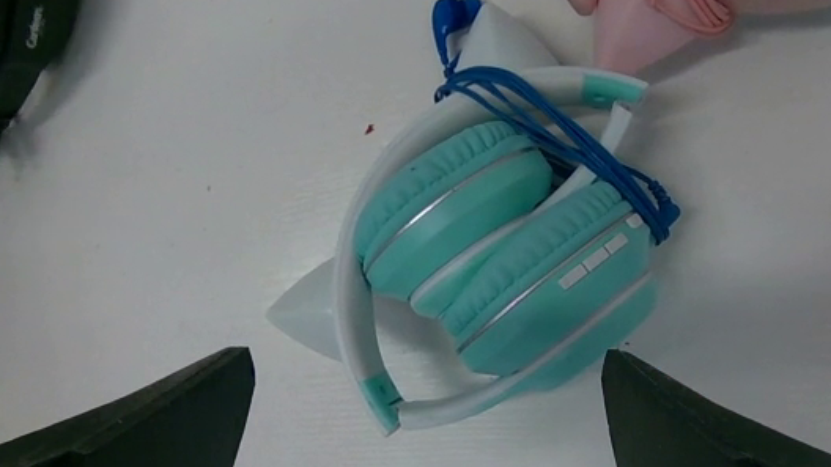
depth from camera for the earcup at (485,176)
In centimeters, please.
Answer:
22.0 centimeters
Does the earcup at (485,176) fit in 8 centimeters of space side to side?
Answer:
yep
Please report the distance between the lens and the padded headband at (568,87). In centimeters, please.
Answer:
23.5 centimeters
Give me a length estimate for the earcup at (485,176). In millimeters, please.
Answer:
80 millimeters
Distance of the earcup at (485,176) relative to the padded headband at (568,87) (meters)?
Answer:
0.052 meters
